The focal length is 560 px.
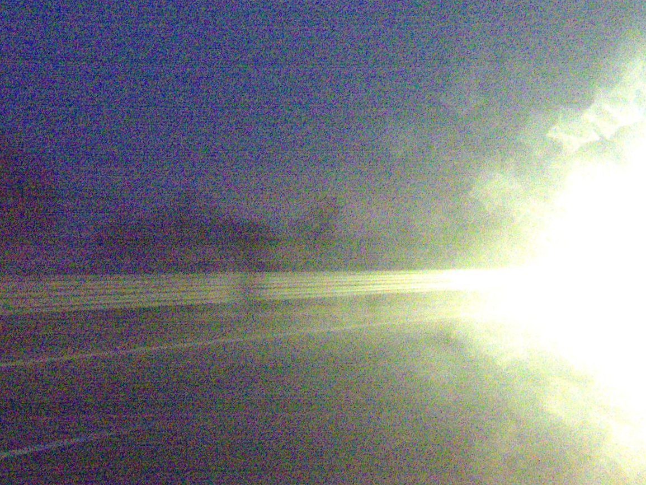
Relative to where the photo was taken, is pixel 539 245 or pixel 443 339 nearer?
pixel 443 339

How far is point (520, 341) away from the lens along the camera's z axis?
34.0 feet

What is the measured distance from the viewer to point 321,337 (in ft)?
34.2

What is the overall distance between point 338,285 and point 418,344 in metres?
7.14

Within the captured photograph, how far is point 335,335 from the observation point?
35.5 ft

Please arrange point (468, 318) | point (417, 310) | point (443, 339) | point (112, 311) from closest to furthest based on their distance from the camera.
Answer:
point (443, 339) < point (112, 311) < point (468, 318) < point (417, 310)

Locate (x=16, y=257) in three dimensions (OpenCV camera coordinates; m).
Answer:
(-7.60, 0.35, 13.33)

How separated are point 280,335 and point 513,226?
870 inches

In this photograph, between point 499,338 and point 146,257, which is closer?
point 499,338

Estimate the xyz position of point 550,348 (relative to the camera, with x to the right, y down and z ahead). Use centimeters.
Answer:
(378, 170, 949)

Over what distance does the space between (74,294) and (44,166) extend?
165ft

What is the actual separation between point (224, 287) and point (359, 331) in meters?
4.15

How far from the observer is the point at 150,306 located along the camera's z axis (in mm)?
12953

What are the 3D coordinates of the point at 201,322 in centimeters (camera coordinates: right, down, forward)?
(-288, 181, 1291)

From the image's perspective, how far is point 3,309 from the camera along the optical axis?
1032 cm

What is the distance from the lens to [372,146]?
2784 millimetres

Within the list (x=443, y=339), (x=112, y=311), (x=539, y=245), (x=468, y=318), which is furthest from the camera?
(x=539, y=245)

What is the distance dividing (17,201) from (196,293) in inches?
2161

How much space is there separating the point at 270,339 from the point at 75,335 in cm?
390

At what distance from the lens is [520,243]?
31.5m

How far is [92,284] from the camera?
11592mm

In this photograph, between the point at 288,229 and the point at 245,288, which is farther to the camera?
the point at 288,229

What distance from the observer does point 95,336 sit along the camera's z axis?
1088 centimetres
